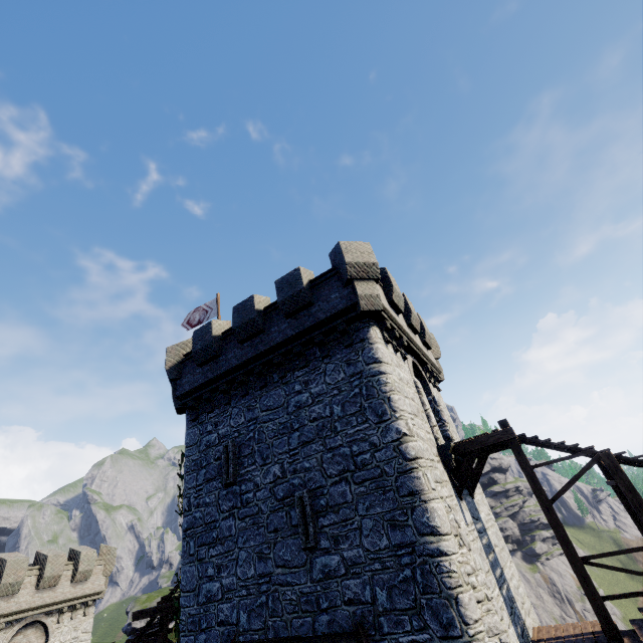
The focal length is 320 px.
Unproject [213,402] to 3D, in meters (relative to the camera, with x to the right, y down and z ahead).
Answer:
(-4.77, 3.57, 14.20)

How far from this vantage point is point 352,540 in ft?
29.8

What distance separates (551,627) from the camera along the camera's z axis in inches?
442

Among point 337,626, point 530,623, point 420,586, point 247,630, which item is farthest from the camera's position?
point 530,623

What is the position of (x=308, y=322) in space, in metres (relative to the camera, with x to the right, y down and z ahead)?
(-0.49, 0.02, 12.52)

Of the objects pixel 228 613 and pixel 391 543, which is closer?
pixel 391 543

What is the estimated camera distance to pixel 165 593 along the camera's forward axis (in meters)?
61.4

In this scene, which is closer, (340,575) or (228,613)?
(340,575)

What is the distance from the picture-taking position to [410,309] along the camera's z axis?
1581cm

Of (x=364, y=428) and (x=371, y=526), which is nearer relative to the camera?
(x=371, y=526)

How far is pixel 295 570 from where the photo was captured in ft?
31.4

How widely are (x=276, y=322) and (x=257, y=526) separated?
7.38 meters

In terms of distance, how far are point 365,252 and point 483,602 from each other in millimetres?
10820

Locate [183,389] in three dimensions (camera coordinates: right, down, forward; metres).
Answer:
(-6.43, 3.16, 14.97)

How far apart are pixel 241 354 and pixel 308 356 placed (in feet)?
10.6

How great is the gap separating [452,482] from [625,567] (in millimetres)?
104214

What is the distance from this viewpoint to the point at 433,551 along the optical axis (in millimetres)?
8008

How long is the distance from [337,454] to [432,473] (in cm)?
290

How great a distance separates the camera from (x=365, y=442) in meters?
9.99

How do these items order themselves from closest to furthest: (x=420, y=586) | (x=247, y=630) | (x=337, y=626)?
(x=420, y=586) < (x=337, y=626) < (x=247, y=630)

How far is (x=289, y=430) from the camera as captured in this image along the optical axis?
1160 centimetres

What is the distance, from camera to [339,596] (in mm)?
8703

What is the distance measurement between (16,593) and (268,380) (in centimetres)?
2315
